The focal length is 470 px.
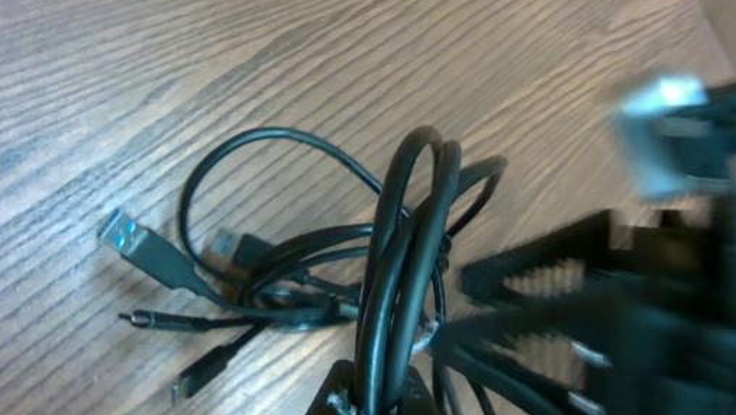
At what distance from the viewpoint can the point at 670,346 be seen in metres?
0.140

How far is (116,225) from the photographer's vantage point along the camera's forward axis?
22.9 cm

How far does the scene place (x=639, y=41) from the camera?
52.2 cm

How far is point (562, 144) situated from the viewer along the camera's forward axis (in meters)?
0.413

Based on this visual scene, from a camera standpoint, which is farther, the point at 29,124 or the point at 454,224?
the point at 454,224

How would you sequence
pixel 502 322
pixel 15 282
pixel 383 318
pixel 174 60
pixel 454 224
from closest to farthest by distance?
pixel 383 318
pixel 502 322
pixel 15 282
pixel 174 60
pixel 454 224

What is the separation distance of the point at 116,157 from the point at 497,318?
195mm

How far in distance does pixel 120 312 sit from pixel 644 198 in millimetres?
460

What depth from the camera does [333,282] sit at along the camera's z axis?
27.7 cm

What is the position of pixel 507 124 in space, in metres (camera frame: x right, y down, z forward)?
(0.114, -0.068, 0.383)

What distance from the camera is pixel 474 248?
0.335m

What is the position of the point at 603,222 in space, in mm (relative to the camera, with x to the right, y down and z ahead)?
(104, 7, 204)

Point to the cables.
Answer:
(406, 234)

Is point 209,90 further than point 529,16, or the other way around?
point 529,16

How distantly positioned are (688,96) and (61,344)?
260 mm

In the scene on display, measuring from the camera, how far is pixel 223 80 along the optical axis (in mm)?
273

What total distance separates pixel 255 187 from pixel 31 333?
12.2cm

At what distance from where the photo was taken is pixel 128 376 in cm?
21.7
